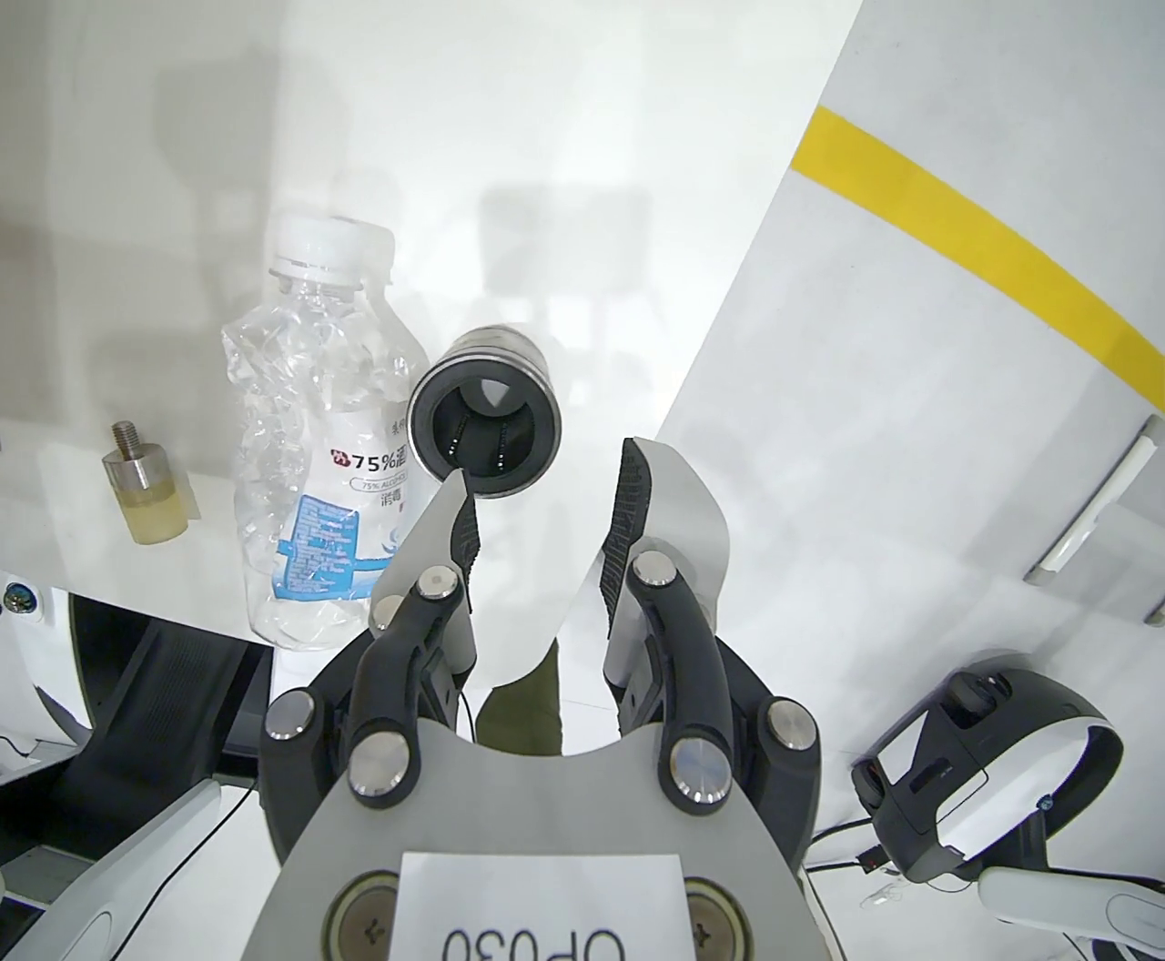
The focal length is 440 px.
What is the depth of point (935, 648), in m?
1.126
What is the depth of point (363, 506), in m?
0.178
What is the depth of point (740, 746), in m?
0.068
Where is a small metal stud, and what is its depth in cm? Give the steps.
Position in the image: (148, 496)
Edge pixels: (120, 422), (167, 540)
Size in pixels = √((167 − 120)² + (540 − 422)²) = 127 px
Physical size ≈ 6.1 cm
Distance from the camera = focal length × physical size ÷ size in pixels = 440 × 6.1 ÷ 127 = 21.1 cm
